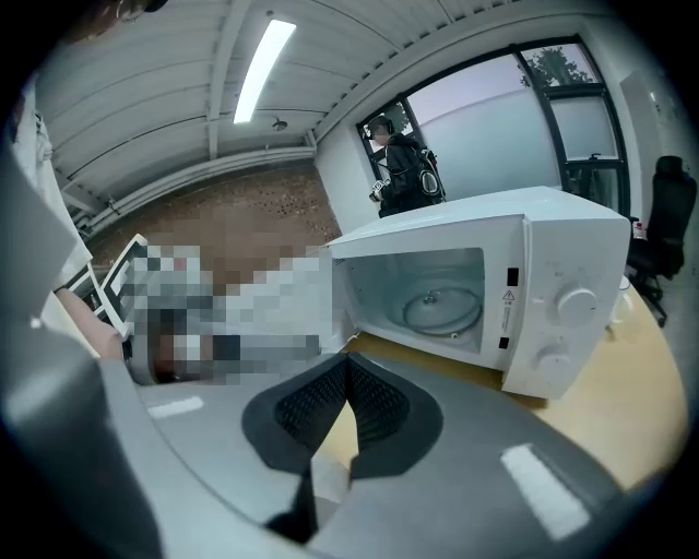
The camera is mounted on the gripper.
The distance between the lens and point (415, 364) is 11.4 in.
The distance between the lens and point (476, 310) is 10.9 in.
The distance between the lens and point (382, 392) is 2.9 in.
The distance between the lens and point (329, 266) is 14.8 in.
The distance between the lens and point (389, 353) is 13.4 in.
The distance between the lens and point (315, 395) is 3.0 in.
The z-distance from the camera to point (375, 387) is 3.1 in.
